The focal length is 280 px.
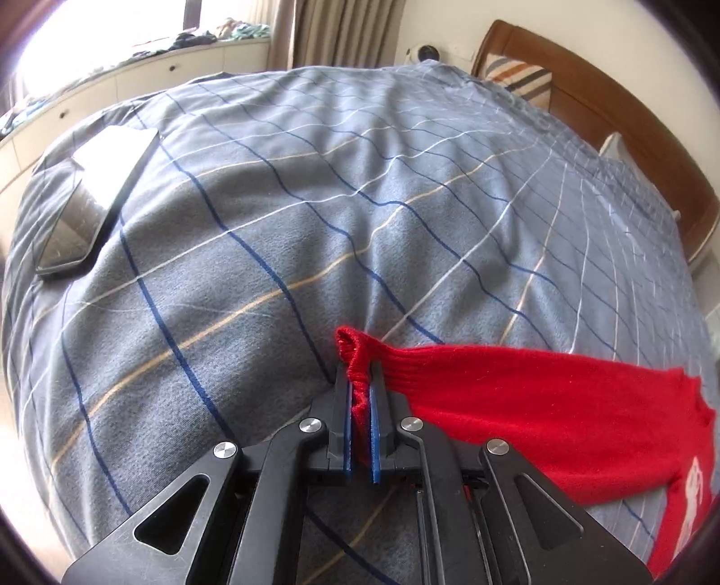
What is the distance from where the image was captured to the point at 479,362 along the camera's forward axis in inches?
4.19

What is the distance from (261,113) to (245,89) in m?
0.107

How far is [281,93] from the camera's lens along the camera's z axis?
27.3 cm

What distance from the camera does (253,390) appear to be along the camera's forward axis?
8.6 cm

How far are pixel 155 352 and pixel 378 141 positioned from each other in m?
0.228

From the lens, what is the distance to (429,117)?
30.5cm

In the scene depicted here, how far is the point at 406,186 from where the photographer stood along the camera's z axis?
18.1 cm

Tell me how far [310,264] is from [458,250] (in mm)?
84

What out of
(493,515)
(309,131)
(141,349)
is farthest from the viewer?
(309,131)

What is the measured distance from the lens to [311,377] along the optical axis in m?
0.098

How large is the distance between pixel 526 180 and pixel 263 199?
29.1 centimetres

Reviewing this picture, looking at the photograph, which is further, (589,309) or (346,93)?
(346,93)

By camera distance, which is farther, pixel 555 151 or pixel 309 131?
pixel 555 151

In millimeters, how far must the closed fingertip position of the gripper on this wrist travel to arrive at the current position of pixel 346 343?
28

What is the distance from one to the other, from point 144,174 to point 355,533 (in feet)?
0.787

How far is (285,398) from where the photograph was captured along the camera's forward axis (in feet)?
0.293

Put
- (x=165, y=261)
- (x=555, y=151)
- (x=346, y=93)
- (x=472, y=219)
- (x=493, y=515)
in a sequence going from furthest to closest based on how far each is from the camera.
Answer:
(x=555, y=151) > (x=346, y=93) > (x=472, y=219) > (x=165, y=261) > (x=493, y=515)

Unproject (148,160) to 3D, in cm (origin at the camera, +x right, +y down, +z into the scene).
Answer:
(-16.4, -10.9, 15.3)

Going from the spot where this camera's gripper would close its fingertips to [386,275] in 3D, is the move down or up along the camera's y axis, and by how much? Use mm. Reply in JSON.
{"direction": "up", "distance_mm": 46}

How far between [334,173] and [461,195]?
97 mm

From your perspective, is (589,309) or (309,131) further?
(309,131)

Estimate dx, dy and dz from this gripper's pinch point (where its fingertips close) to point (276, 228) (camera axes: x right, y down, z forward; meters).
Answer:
(-0.040, -0.071, 0.004)

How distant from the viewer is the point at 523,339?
129 millimetres

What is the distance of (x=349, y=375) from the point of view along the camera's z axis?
9.9cm

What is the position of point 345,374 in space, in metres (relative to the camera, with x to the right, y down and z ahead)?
(-0.004, 0.028, 0.101)

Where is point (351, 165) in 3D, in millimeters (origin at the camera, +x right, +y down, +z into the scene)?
(-4, -100, 192)

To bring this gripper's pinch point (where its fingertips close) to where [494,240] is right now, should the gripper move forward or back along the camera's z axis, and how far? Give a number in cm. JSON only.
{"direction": "forward", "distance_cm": 4.1}
